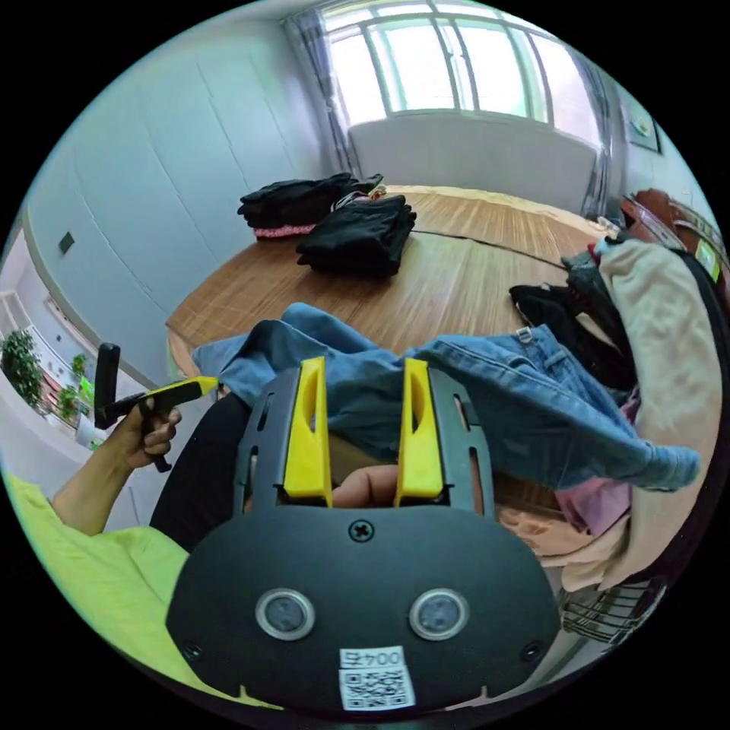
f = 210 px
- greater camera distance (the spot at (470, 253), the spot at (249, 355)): spot at (470, 253)
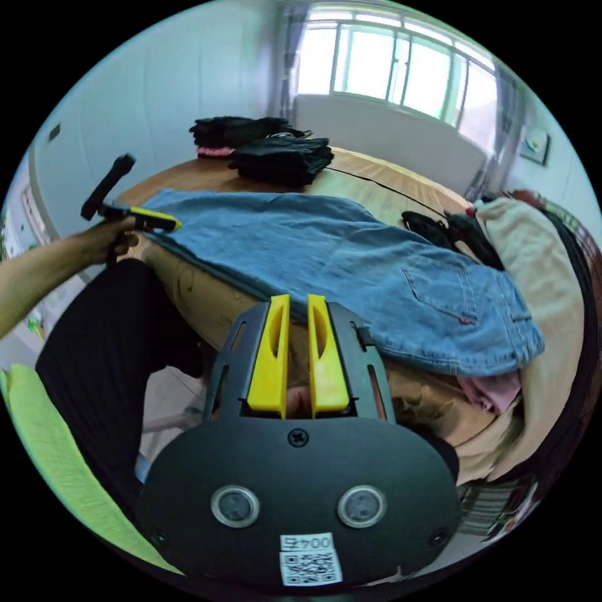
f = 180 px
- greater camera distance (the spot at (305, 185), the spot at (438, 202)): spot at (438, 202)
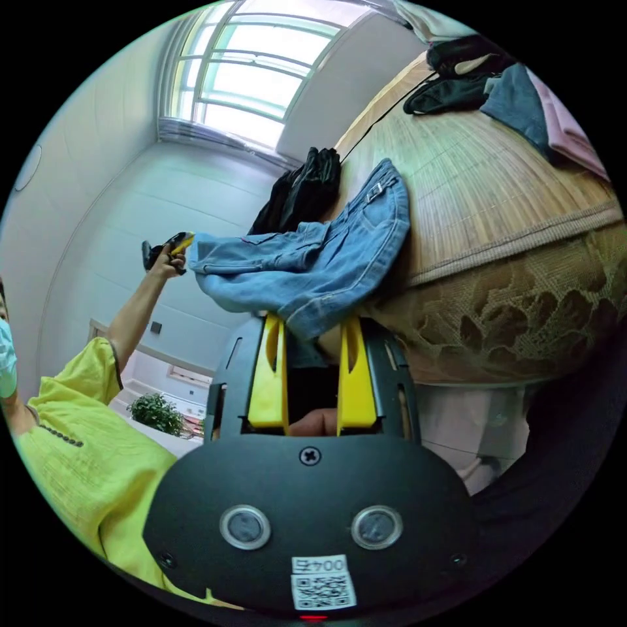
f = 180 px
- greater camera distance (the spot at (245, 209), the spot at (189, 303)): spot at (245, 209)
